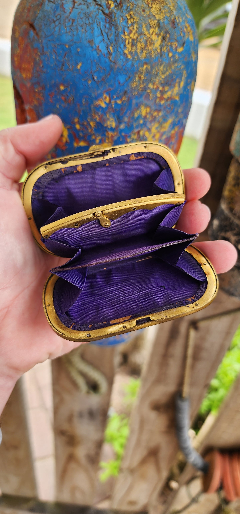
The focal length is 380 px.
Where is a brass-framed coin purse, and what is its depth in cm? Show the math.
Position in the image: (116, 240)
Opposite edges: (87, 152), (142, 327)
Span in pixels = √((142 - 87)² + (327 - 152)²) = 183 px
Real span ≈ 8.5 cm
Depth = focal length · real span / span in pixels = 380 · 8.5 / 183 = 17.7 cm
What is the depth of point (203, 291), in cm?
17.2
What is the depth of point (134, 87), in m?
0.168
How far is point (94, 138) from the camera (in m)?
0.179
